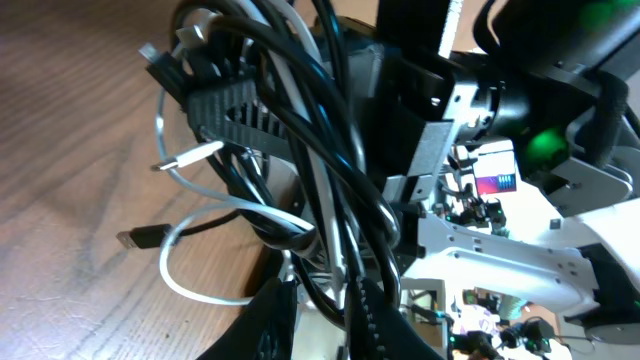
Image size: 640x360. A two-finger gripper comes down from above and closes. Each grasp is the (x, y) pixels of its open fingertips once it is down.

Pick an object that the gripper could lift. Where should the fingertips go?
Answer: [[164, 305], [184, 274]]

